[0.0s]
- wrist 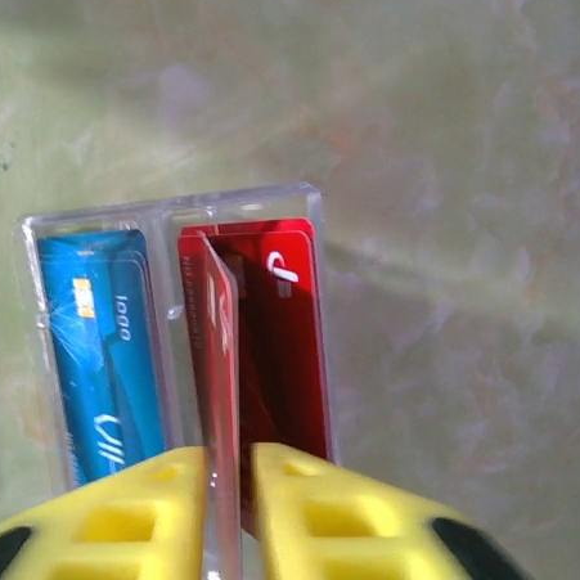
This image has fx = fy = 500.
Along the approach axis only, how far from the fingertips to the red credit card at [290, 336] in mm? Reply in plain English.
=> The approach-axis offset between the TCP and the red credit card at [290, 336] is 19 mm.
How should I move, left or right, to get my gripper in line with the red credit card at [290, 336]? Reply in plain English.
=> To line up with the red credit card at [290, 336], the gripper must shift right.
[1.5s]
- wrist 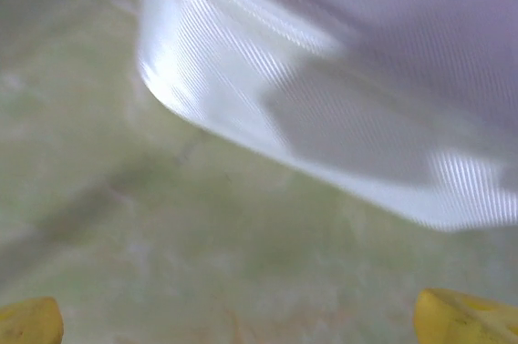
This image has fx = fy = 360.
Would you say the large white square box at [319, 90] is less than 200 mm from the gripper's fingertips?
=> yes
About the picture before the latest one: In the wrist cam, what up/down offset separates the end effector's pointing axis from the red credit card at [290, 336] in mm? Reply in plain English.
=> The up/down move of the end effector in its own frame that lines it up with the red credit card at [290, 336] is 17 mm up.
